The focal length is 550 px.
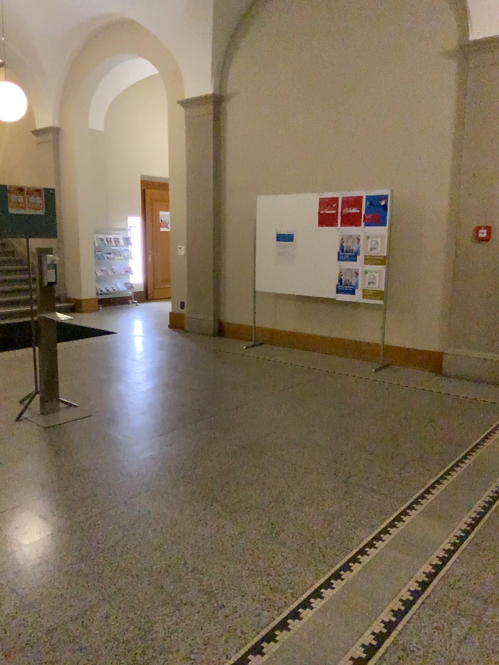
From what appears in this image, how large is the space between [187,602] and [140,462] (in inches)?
55.9

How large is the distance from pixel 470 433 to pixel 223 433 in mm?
1821

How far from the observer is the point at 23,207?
4355 millimetres

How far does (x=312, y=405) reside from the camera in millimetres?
4727

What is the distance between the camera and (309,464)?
11.6 ft

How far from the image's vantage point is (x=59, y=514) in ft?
9.41

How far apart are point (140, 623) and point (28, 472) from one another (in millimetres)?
1601

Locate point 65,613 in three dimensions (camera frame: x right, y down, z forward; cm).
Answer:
(-71, 112, 214)

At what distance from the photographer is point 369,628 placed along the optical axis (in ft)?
6.78

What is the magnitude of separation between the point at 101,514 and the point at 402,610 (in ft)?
5.09

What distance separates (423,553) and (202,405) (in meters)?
2.45

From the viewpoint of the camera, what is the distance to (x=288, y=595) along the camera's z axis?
2258mm

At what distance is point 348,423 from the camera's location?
4.30 metres

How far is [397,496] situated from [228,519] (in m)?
0.99

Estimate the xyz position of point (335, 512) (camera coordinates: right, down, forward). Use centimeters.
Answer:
(46, 100, 294)

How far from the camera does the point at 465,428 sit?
4168 millimetres

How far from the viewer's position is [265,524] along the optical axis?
2803mm

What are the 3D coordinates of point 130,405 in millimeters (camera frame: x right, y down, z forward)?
(-995, 672, 4629)
